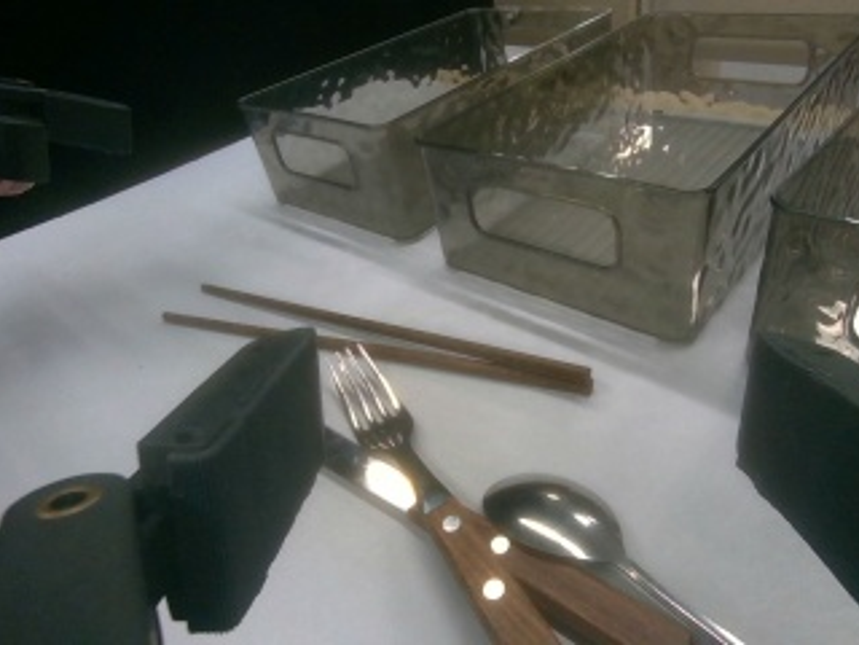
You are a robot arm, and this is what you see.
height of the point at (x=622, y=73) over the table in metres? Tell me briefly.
Relative to the table, the height of the point at (x=622, y=73) is 0.04 m.
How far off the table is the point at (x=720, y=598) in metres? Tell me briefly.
Relative to the table, the height of the point at (x=720, y=598) is 0.00 m.
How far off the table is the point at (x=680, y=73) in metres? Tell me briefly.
The point at (x=680, y=73) is 0.03 m above the table.
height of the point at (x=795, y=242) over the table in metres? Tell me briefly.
Measured up from the table, the point at (x=795, y=242) is at 0.07 m.
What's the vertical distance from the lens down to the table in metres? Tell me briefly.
The lens's height over the table is 0.18 m.
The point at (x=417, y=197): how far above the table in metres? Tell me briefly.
Measured up from the table, the point at (x=417, y=197) is at 0.03 m.
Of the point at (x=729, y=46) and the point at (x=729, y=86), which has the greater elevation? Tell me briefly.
The one that's higher is the point at (x=729, y=46).
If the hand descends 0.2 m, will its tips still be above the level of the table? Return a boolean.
False
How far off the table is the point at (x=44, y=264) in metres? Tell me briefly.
Measured up from the table, the point at (x=44, y=264) is at 0.00 m.
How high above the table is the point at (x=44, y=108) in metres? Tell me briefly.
Measured up from the table, the point at (x=44, y=108) is at 0.12 m.
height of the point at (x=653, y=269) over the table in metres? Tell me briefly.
Relative to the table, the height of the point at (x=653, y=269) is 0.04 m.
